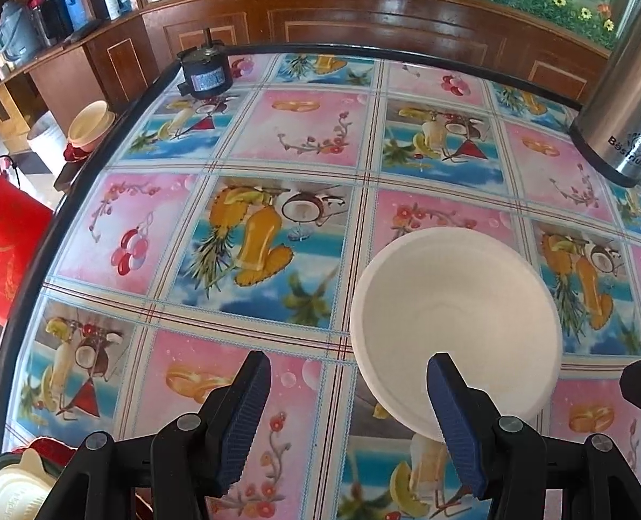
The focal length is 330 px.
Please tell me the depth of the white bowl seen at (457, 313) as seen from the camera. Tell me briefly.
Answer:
Looks like 210 millimetres.
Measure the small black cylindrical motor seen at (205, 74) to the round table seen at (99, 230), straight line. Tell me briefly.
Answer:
roughly 211 millimetres
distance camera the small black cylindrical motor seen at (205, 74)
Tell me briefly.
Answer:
The camera is 330 millimetres from the small black cylindrical motor seen at (205, 74).
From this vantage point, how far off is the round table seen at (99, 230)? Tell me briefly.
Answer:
About 265 millimetres from the camera.
